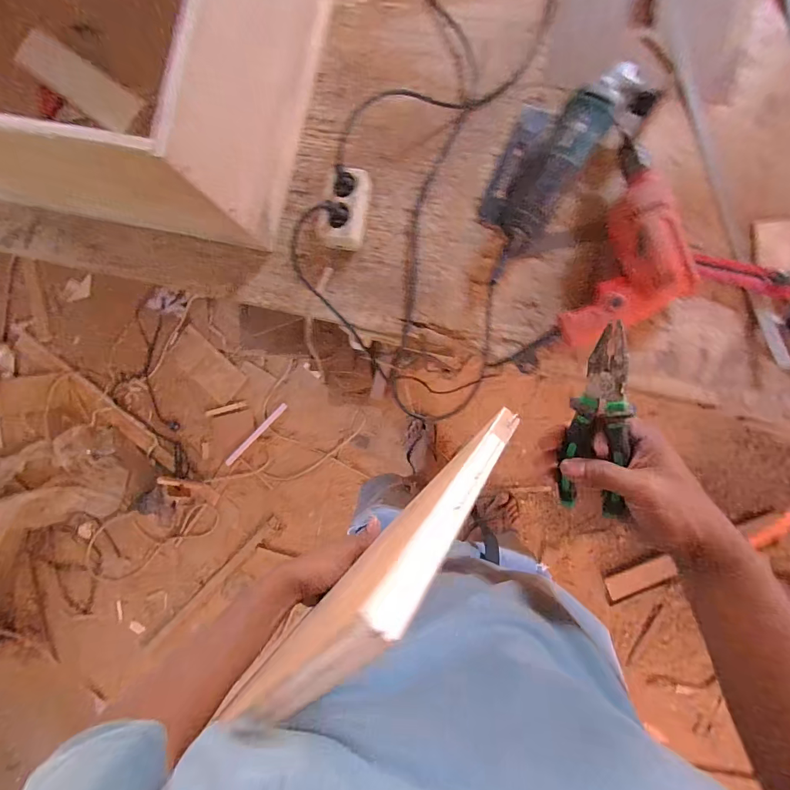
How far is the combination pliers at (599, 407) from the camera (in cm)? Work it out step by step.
Edges: (621, 324), (603, 515)
Real span across the line of sight ≈ 15.9 cm
Span in pixels = √((621 − 603)² + (515 − 324)²) = 192 px
Focal length ≈ 400 px
Depth = focal length × real span ÷ span in pixels = 400 × 15.9 ÷ 192 = 33.1 cm
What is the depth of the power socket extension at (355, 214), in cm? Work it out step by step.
Edges: (358, 168), (339, 249)
Real span across the line of sight ≈ 12.2 cm
Span in pixels = √((358 − 339)² + (249 − 168)²) = 83 px
Depth = focal length × real span ÷ span in pixels = 400 × 12.2 ÷ 83 = 58.8 cm
